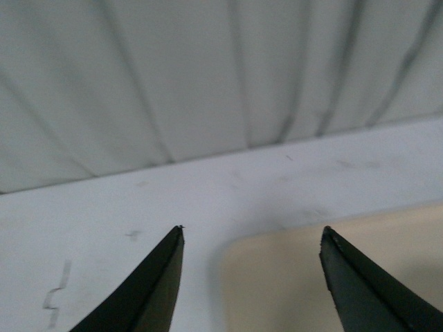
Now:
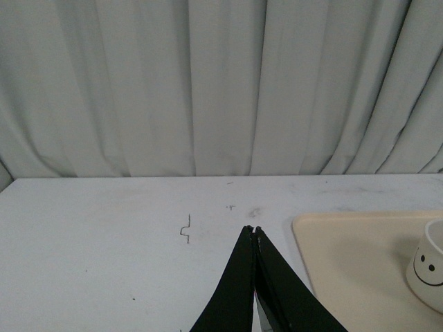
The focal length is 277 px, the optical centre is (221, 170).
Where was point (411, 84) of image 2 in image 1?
out of view
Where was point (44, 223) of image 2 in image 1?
out of view
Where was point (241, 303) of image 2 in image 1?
on the gripper
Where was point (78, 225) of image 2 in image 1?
out of view
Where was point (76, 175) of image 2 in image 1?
out of view
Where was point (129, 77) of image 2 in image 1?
out of view
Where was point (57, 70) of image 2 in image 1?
out of view
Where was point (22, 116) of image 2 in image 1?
out of view
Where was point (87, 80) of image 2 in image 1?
out of view
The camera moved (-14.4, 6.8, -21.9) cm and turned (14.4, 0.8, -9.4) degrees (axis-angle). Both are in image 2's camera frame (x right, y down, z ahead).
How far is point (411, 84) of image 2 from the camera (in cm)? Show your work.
Match in image 1: out of view, so can't triangulate
Depth by eye ≈ 47.7 cm
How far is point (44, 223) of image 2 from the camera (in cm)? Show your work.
Match in image 1: out of view, so can't triangulate
Depth by eye ≈ 48.3 cm
